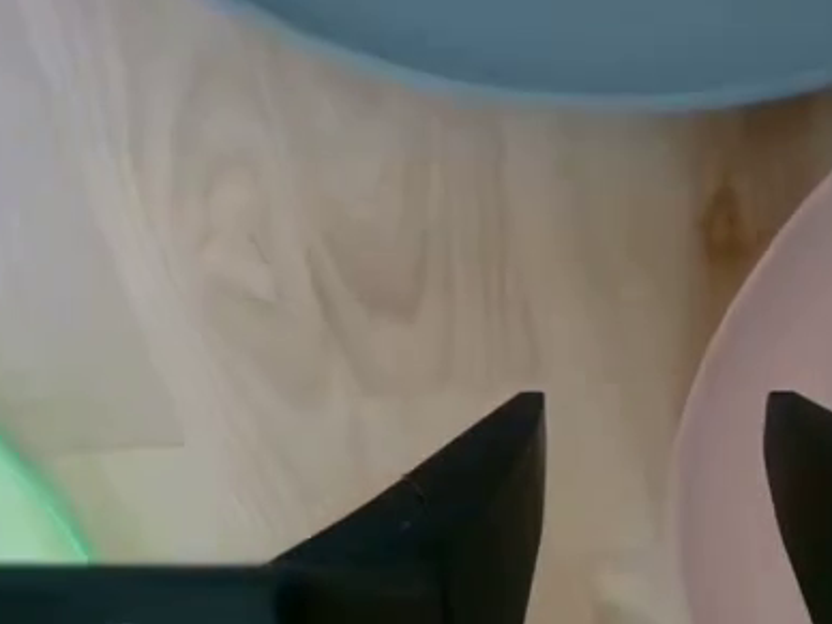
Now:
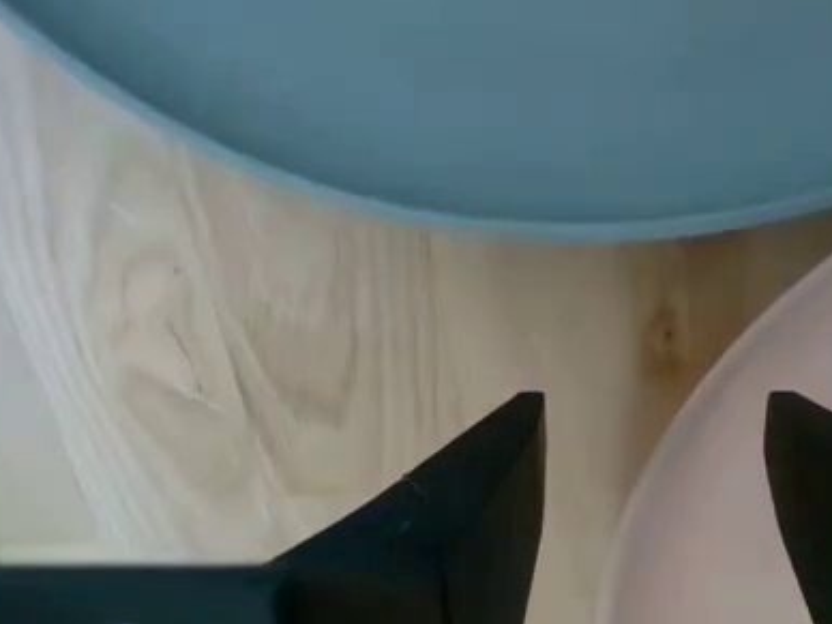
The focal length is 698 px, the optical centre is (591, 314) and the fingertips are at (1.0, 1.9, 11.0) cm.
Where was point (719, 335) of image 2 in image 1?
[777, 213]
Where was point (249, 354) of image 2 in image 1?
[325, 256]
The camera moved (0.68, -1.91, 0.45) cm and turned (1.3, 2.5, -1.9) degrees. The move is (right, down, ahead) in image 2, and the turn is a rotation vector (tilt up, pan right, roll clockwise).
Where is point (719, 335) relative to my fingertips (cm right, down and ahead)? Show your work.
Match in image 1: (777, 213)
Lens distortion: small
Corrected for the turn = (777, 213) rotated by (-1.3, -2.5, 1.9) degrees = (747, 236)
Disparity in y = 236 - 335 = -99 px
Pixels from centre = 236 - 314 = -78 px
Depth = (focal length * move down - pixels from centre * move ahead) / disparity = (698 * (-1.91) - (-78) * 0.45) / (-99) = (-1333.18 - (-35.1)) / (-99) = -1298.08 / (-99) = 13.1 cm
Right of the camera = (x - centre x) * depth / focal length = (719 - 591) * 13.1 / 698 = 2.4 cm
Down from the camera = (y - centre y) * depth / focal length = (335 - 314) * 13.1 / 698 = 0.4 cm
Offset = (right, down, depth) - fingertips = (2.4, 0.4, 13.1) - (1.0, 1.9, 11.0) = (1.4, -1.5, 2.1) cm
Between the fingers? no
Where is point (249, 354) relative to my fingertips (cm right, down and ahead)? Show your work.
Match in image 1: (325, 256)
Lens distortion: small
Corrected for the turn = (325, 256) rotated by (-1.3, -2.5, 1.9) degrees = (292, 262)
Disparity in y = 262 - 354 = -92 px
Pixels from centre = 262 - 314 = -52 px
Depth = (focal length * move down - pixels from centre * move ahead) / disparity = (698 * (-1.91) - (-52) * 0.45) / (-92) = (-1333.18 - (-23.4)) / (-92) = -1309.78 / (-92) = 14.2 cm
Right of the camera = (x - centre x) * depth / focal length = (249 - 591) * 14.2 / 698 = -7.0 cm
Down from the camera = (y - centre y) * depth / focal length = (354 - 314) * 14.2 / 698 = 0.8 cm
Offset = (right, down, depth) - fingertips = (-7.0, 0.8, 14.2) - (1.0, 1.9, 11.0) = (-8.0, -1.1, 3.2) cm
Between the fingers? no
